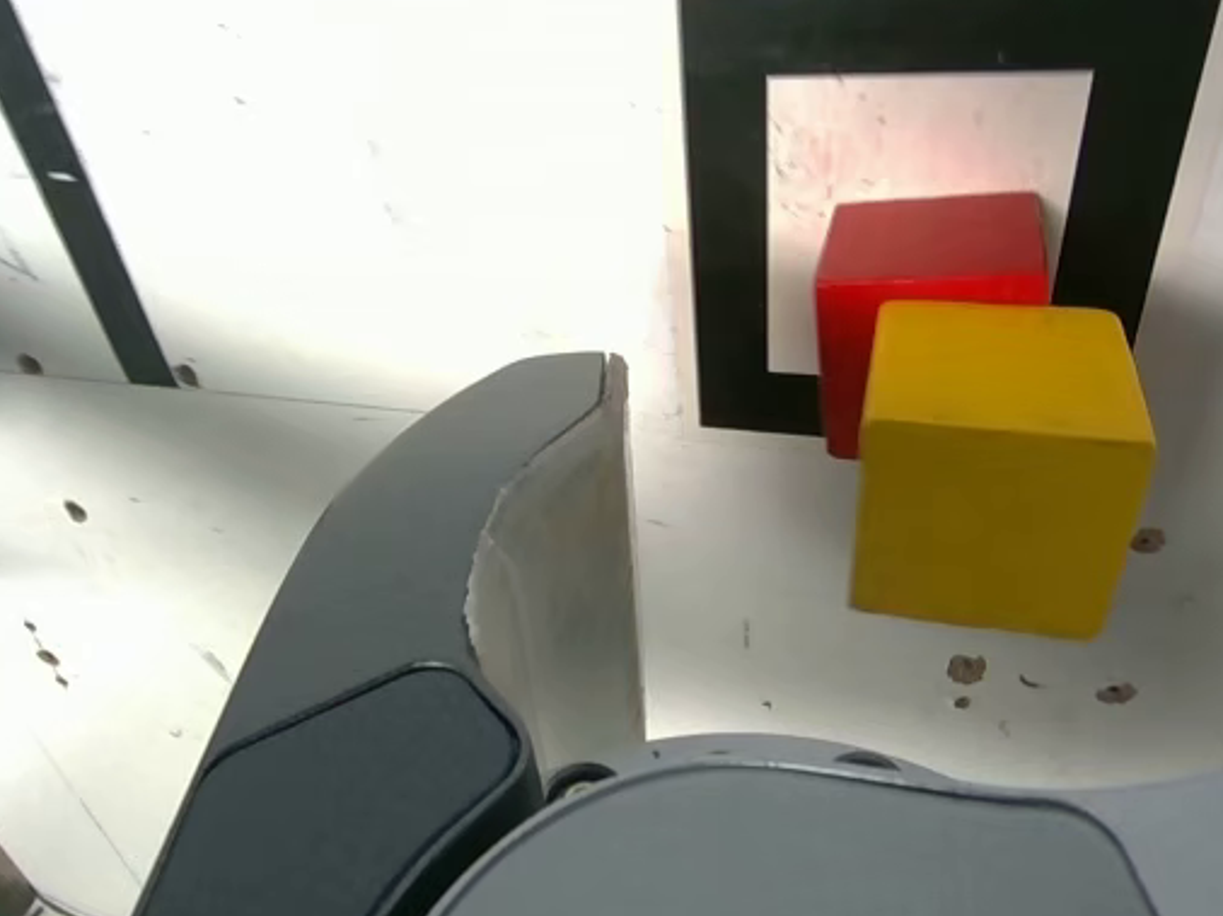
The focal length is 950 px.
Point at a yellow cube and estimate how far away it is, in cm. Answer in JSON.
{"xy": [1009, 462], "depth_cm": 13.7}
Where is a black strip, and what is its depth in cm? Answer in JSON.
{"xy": [44, 134], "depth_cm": 25.5}
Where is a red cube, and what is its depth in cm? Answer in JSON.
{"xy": [926, 250], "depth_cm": 17.7}
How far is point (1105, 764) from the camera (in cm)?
27.8
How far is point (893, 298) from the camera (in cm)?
17.1
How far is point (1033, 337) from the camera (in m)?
0.154
